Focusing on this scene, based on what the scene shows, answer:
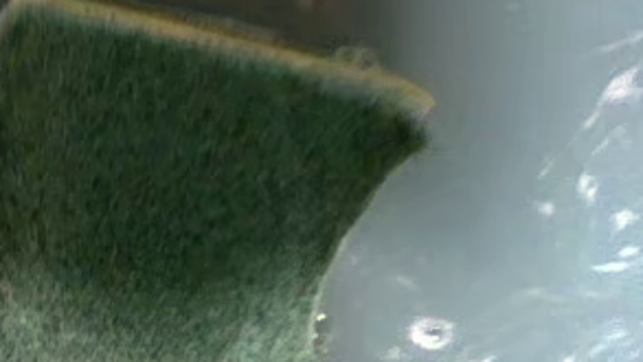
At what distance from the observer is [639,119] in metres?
0.15

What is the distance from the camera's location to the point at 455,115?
137mm

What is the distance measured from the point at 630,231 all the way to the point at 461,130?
41mm

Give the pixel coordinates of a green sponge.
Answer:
[167,238]

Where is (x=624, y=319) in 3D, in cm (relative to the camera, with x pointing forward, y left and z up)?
(15.5, -5.9, -2.7)

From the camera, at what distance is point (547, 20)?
0.14 m

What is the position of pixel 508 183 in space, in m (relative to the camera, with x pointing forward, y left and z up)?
(0.143, -0.034, 0.000)

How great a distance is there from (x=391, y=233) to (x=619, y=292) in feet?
0.16

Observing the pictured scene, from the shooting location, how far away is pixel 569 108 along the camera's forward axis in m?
0.14

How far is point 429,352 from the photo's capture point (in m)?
0.15

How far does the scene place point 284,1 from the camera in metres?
0.12

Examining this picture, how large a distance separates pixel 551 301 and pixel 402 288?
0.03m

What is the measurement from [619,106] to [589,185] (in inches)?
0.62

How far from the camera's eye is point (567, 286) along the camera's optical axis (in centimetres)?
15.0

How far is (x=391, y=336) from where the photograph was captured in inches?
5.68
